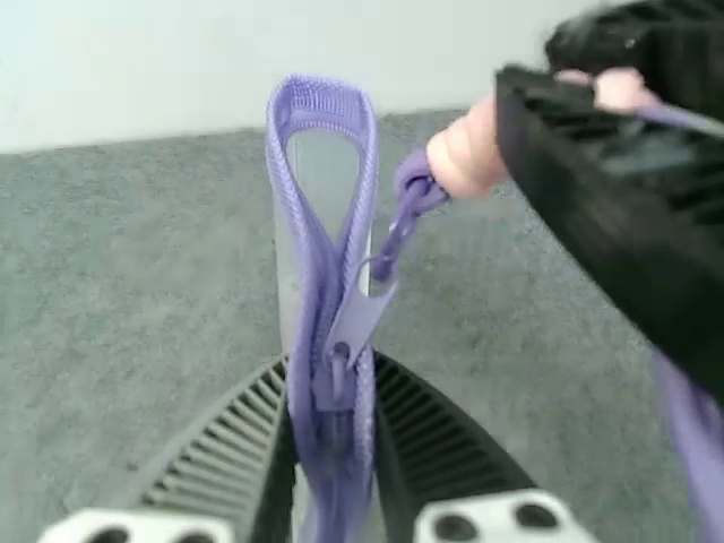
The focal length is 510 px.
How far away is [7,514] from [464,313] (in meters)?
0.30

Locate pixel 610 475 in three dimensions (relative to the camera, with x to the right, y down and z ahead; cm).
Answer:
(16.4, 13.3, 33.5)

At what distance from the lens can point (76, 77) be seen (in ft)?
1.16

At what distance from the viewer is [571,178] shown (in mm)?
65

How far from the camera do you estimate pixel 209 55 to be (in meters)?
0.38

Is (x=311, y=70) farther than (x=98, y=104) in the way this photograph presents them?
Yes

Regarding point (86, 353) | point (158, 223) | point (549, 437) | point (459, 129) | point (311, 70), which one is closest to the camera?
point (459, 129)

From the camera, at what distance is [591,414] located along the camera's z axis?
0.36m

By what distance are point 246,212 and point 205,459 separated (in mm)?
329

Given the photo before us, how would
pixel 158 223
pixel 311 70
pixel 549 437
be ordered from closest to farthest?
1. pixel 549 437
2. pixel 158 223
3. pixel 311 70

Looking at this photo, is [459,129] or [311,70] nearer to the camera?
[459,129]

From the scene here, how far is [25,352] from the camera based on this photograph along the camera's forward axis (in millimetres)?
296

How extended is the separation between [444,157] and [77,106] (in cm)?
35.5

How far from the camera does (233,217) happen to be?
0.39m

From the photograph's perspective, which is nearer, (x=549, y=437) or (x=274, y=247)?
(x=549, y=437)

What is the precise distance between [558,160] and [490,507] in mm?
49

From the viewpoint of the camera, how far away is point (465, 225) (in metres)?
0.44

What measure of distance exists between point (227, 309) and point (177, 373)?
5.4 centimetres

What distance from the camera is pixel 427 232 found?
42.7 centimetres

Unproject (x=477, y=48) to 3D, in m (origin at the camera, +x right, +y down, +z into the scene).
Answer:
(0.113, -0.215, 0.491)

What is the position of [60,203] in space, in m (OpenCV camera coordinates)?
(-0.211, -0.049, 0.360)

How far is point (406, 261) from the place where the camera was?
402 mm

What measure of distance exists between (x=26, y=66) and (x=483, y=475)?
38.6 centimetres
